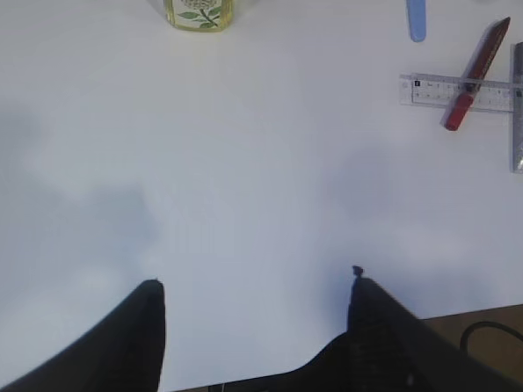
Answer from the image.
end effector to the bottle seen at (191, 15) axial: 297 mm
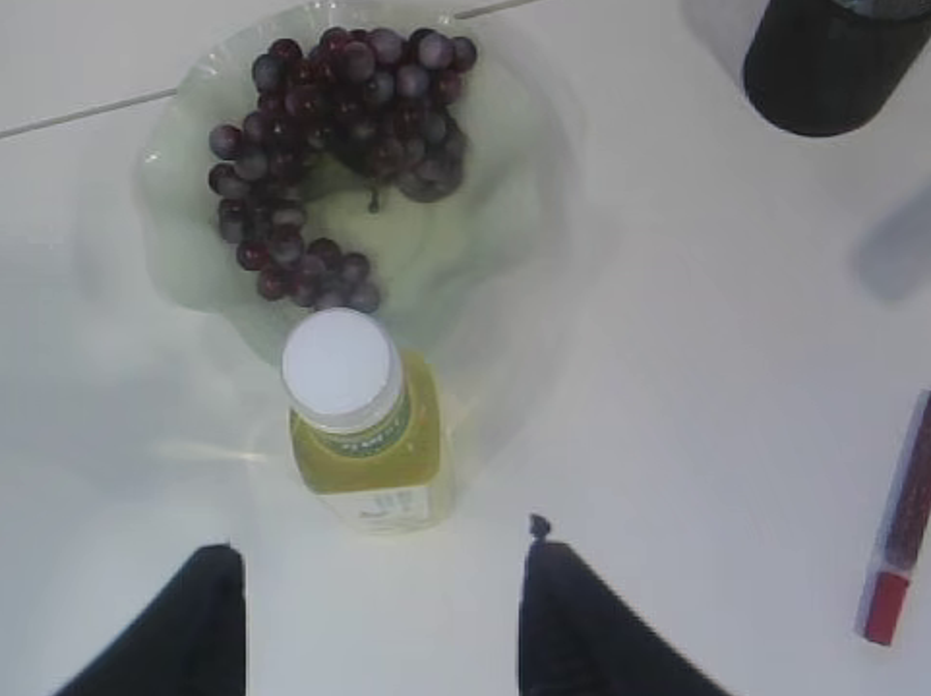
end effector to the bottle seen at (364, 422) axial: 195 mm
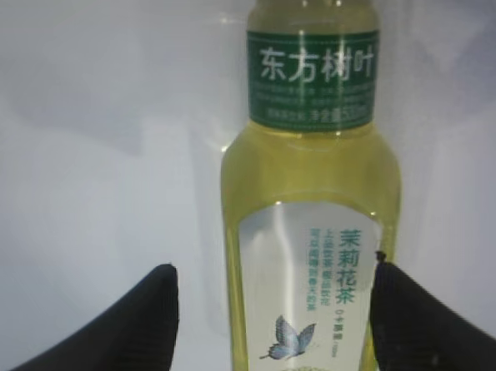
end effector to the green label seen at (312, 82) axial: 16 mm
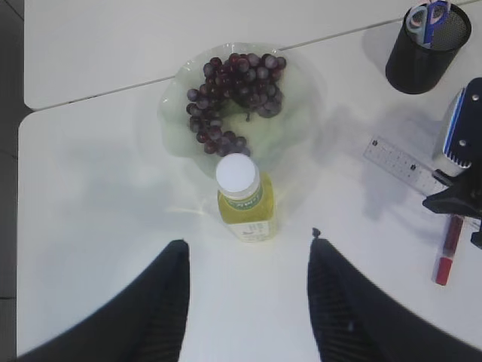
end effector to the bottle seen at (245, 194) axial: 208 mm
